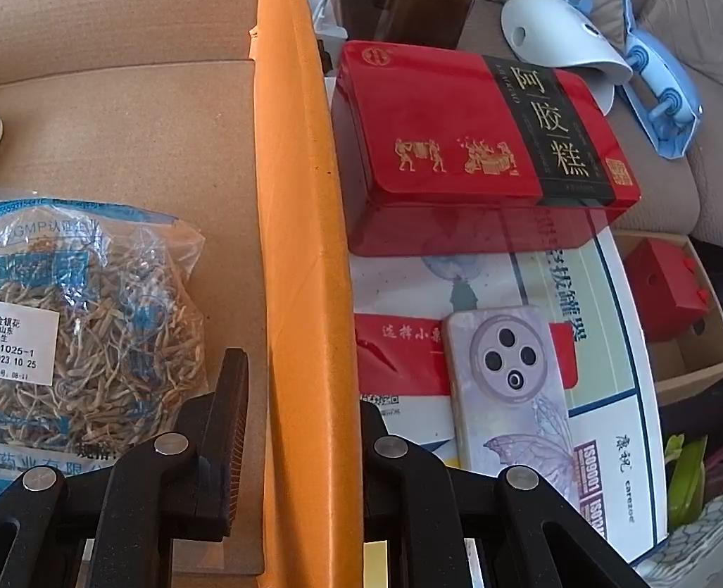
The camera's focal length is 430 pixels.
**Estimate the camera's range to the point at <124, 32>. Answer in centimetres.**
16.4 centimetres

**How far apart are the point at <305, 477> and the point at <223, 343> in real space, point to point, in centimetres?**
8.9 centimetres

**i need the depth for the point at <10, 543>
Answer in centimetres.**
4.6 centimetres

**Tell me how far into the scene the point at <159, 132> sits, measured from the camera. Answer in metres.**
0.171 metres

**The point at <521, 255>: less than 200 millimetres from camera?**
no

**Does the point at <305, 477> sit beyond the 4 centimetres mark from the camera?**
yes

